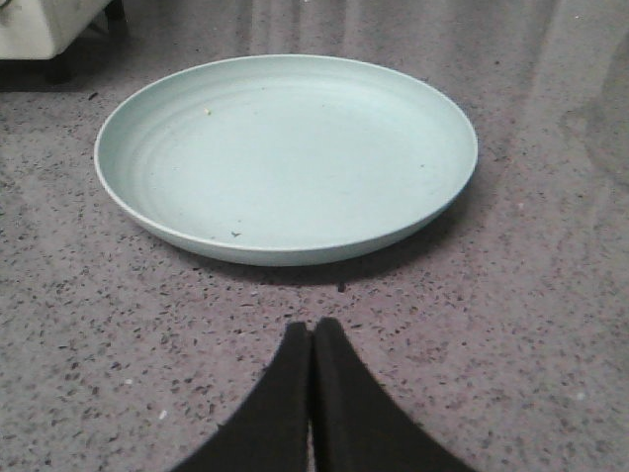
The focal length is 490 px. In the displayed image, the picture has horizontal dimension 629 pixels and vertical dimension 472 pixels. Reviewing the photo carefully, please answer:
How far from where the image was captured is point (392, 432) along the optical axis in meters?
0.070

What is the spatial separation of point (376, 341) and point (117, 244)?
128 mm

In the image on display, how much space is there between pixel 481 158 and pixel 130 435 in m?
0.236

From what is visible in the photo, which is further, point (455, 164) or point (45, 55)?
point (45, 55)

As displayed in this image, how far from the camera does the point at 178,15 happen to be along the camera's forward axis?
478 millimetres

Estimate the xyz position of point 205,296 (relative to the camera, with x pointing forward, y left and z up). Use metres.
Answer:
(0.206, 0.046, -0.025)

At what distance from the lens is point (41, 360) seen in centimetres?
18.1

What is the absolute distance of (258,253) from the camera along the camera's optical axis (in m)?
0.190

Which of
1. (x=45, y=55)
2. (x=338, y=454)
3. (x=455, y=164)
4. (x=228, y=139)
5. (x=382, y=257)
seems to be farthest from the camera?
(x=45, y=55)

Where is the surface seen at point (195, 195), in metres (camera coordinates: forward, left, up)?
(0.253, 0.062, 0.021)

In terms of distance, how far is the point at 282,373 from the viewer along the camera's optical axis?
0.288 feet

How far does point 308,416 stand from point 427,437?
0.018 meters

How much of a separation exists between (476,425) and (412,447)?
11.5cm

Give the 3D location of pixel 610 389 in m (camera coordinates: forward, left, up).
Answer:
(0.179, -0.107, -0.055)

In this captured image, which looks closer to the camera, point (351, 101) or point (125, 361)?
point (125, 361)

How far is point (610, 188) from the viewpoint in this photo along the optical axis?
275mm

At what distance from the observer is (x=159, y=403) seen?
17.0cm

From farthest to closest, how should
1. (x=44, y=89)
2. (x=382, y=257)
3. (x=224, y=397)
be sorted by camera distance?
1. (x=44, y=89)
2. (x=382, y=257)
3. (x=224, y=397)

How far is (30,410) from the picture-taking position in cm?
16.7

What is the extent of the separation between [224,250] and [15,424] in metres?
0.090

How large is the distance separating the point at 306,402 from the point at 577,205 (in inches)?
9.22

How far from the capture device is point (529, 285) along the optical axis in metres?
0.217
